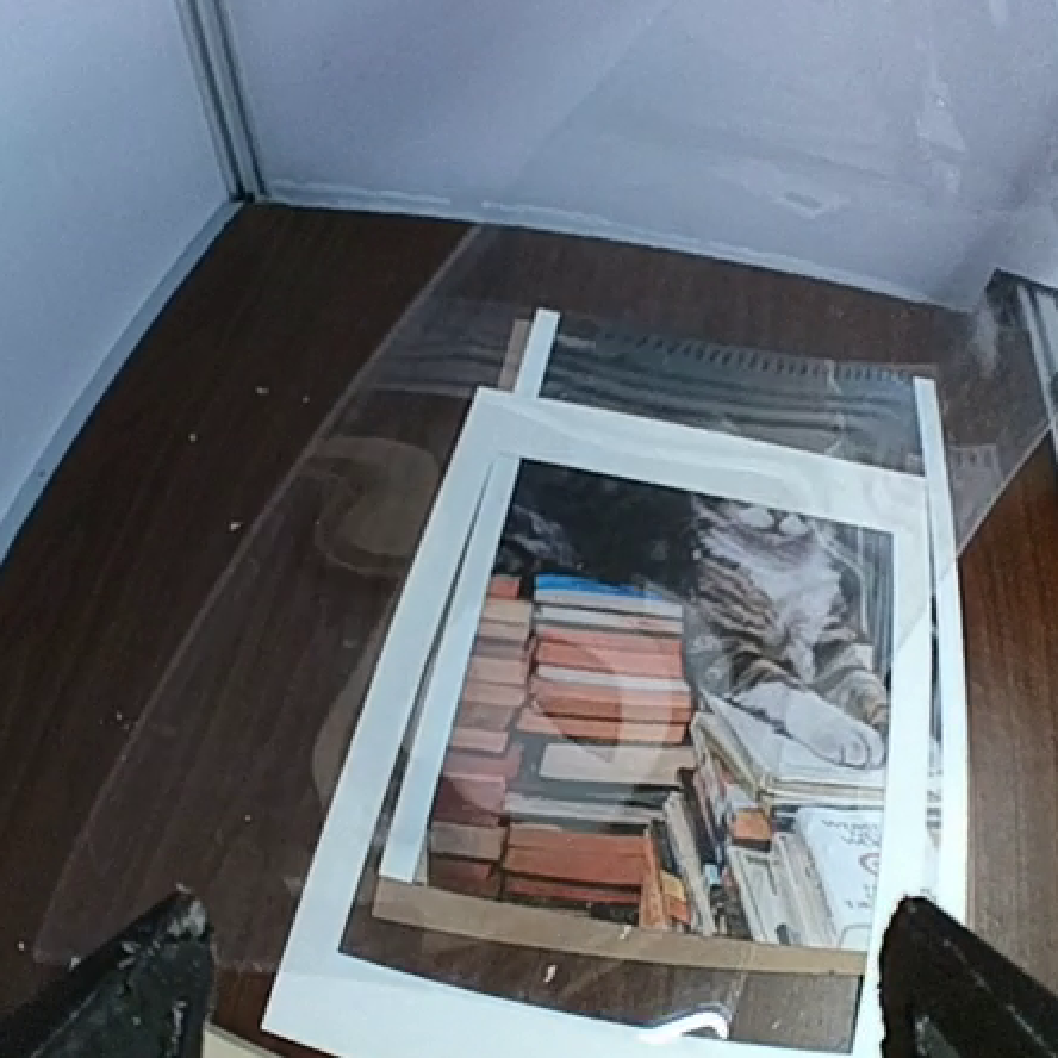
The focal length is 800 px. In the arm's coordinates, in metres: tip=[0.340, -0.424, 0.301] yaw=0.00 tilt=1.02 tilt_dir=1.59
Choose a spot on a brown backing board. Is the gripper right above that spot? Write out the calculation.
Brown backing board: at (620, 942)
Spot straight below the gripper: (561, 1000)
Gap right in the image ≈ 0.028 m
Gap up in the image ≈ 0.028 m
Image right, in the arm's axes = (cos(yaw), sin(yaw)) = (cos(0.00), sin(0.00)) = (1.000, 0.000)
Image up, in the arm's axes = (-sin(yaw), cos(yaw)) = (0.000, 1.000)
Move = gap right × image right + gap up × image up = 0.028 × (1.000, 0.000) + 0.028 × (0.000, 1.000) = (0.028, 0.028) m
New position = tip + move = (0.340, -0.424) + (0.028, 0.028) = (0.368, -0.396) m
Length of the move = √(0.028² + 0.028²) = 0.040 m
Lined up (within 0.02 m)? 0.040 ≥ 0.02, so no
